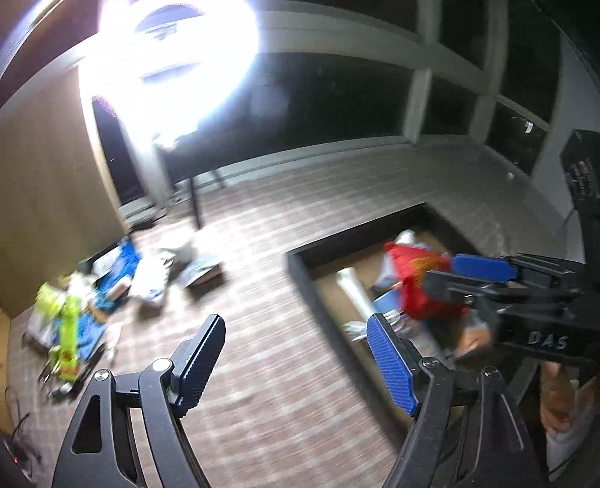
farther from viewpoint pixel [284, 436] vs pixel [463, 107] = Pixel [463, 107]
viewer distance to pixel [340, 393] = 25.0 centimeters
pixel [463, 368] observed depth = 24.8 centimeters
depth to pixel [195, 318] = 31.4 centimeters
